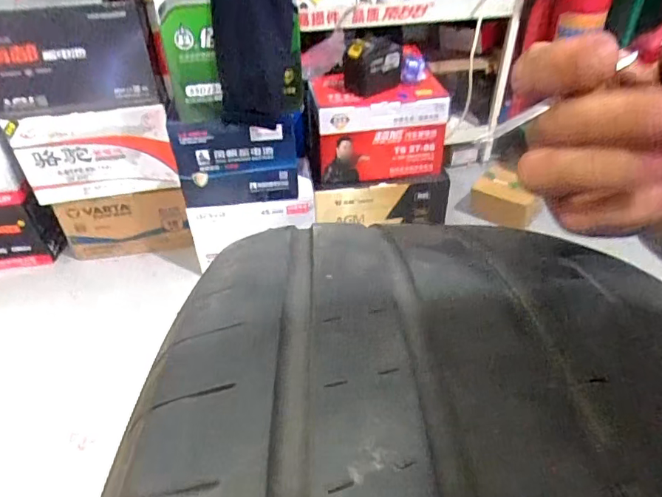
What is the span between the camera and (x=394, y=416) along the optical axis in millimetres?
139

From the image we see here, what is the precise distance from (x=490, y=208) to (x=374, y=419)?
46.74 inches

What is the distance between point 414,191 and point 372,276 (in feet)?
3.110

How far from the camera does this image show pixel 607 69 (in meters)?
0.167

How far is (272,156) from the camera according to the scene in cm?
99.8

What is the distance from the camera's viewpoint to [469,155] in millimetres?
1415

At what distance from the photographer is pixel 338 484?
0.121 m

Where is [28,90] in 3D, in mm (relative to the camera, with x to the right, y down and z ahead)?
(-546, -285, 898)

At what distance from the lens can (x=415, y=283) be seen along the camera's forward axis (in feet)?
0.663

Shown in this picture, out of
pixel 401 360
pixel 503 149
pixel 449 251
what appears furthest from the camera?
pixel 503 149

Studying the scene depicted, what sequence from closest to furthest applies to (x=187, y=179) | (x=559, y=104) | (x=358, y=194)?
(x=559, y=104)
(x=187, y=179)
(x=358, y=194)

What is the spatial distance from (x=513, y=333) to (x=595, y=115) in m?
0.081

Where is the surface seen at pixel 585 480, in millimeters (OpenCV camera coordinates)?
(66, 60, 127)

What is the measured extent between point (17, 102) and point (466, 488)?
1.045 m

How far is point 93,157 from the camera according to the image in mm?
1022

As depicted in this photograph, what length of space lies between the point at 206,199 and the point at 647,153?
0.946 meters

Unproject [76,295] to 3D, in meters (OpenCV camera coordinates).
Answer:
(-0.577, 0.106, 1.127)

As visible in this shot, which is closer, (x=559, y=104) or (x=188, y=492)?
(x=188, y=492)

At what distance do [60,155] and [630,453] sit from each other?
1.098m

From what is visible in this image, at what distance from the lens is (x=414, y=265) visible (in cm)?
21.8

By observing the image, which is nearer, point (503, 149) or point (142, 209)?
point (142, 209)

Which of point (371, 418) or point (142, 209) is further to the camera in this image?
point (142, 209)

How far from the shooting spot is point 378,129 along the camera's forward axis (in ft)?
3.336
